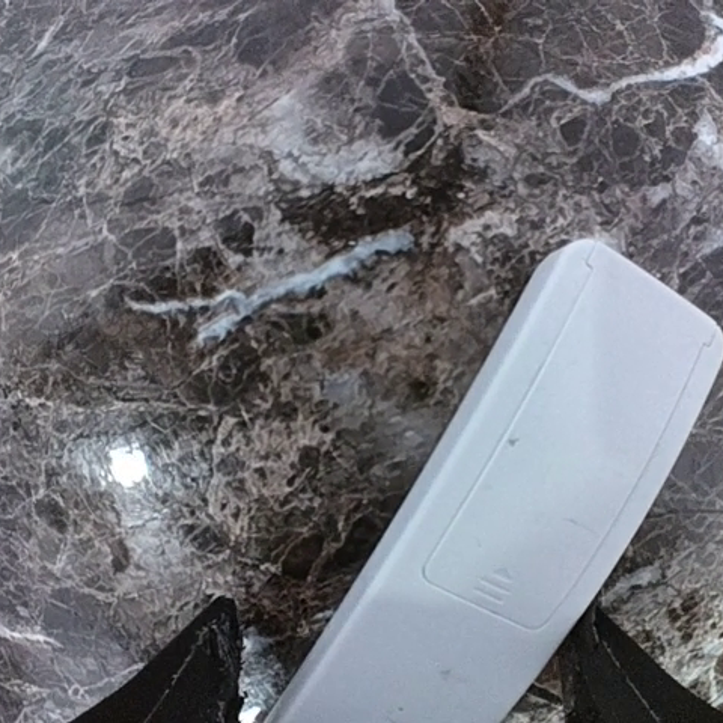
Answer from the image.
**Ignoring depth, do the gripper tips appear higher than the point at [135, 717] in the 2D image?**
yes

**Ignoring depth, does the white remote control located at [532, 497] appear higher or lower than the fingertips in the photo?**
higher

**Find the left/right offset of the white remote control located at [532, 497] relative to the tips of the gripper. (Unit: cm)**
right by 2.1 centimetres

